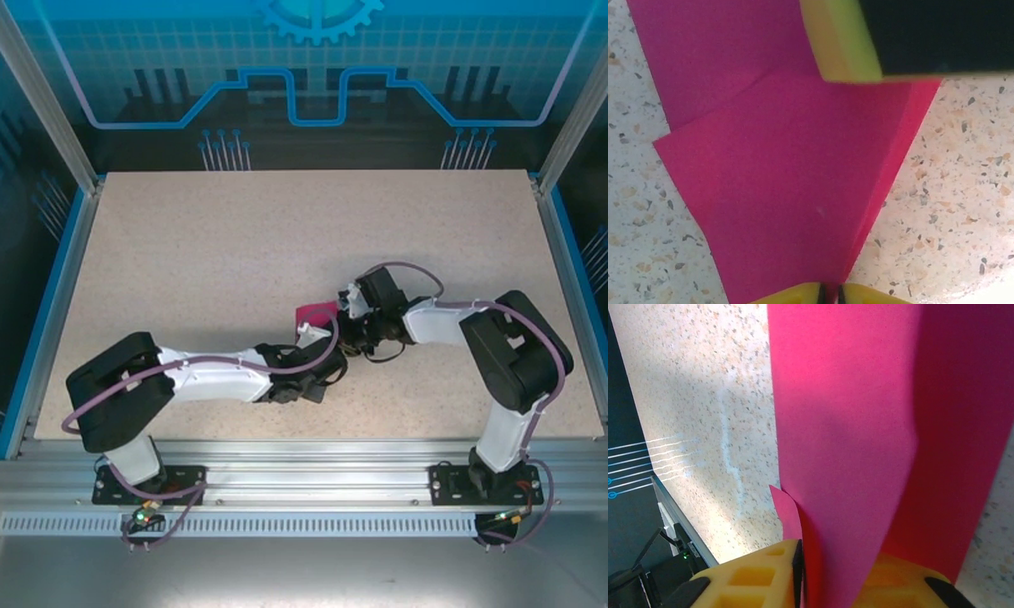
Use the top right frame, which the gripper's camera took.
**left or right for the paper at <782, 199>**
Left.

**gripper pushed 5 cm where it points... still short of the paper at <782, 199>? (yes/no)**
No.

